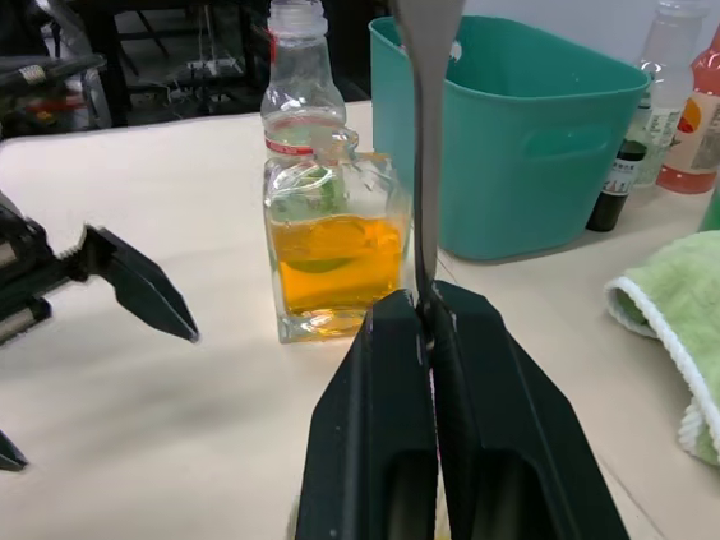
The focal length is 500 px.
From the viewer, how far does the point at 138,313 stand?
22.7 centimetres

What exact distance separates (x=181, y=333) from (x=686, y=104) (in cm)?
48.1

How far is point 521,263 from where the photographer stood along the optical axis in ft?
1.40

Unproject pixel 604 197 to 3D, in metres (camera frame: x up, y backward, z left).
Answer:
(0.066, -0.445, -0.221)

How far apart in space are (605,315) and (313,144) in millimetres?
254

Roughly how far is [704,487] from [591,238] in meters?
0.24

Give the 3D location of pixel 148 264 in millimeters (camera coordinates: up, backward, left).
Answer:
(2, -222, 93)

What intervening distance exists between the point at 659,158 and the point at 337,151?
0.36 metres

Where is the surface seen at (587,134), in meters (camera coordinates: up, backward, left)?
(0.099, -0.361, -0.167)

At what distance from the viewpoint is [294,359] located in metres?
0.34

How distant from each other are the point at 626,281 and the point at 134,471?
1.042 ft

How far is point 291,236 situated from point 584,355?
21.7 cm

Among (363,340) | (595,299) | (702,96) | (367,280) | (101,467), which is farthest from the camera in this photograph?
(702,96)

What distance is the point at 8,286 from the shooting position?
0.681 feet

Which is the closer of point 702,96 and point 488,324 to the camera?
point 488,324

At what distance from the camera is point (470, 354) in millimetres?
69

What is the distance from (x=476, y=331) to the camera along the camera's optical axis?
7.3 cm

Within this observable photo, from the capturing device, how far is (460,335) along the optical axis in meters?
0.07

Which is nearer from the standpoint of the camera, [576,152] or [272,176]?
[272,176]

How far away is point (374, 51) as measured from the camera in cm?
47.4

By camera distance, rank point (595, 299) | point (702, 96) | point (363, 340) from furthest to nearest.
point (702, 96) > point (595, 299) > point (363, 340)

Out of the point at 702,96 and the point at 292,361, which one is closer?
the point at 292,361

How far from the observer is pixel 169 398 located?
0.31m
